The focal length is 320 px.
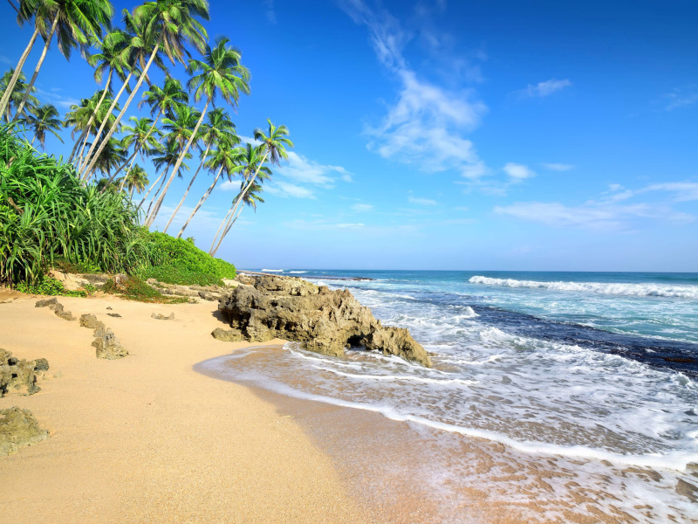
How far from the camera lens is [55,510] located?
1.78 meters

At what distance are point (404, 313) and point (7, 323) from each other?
36.9 ft

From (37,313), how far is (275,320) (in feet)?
13.5

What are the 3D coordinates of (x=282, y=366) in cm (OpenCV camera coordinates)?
(-112, 175, 541)

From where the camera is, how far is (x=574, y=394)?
15.5ft

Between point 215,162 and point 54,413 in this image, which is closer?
point 54,413

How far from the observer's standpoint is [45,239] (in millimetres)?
8234

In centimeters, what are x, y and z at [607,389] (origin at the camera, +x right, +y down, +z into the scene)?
(401, 197, 500)

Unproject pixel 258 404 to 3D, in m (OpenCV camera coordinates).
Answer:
(-1.03, 1.63, 3.68)

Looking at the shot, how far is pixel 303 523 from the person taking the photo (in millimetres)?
1888

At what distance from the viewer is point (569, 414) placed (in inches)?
156

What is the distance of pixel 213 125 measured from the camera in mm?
27906

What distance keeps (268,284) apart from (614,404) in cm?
894

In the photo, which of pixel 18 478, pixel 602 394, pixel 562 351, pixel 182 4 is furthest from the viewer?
pixel 182 4

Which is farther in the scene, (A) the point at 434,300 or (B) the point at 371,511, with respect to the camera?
(A) the point at 434,300

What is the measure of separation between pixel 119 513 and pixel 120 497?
157 mm

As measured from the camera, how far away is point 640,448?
319cm

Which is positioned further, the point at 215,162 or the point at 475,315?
the point at 215,162

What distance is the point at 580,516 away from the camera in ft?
7.09

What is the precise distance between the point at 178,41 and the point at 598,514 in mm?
26029

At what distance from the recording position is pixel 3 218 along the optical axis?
7094 mm

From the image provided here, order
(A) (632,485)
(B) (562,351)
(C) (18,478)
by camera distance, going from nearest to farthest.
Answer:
(C) (18,478), (A) (632,485), (B) (562,351)

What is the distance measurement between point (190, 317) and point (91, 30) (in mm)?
17396
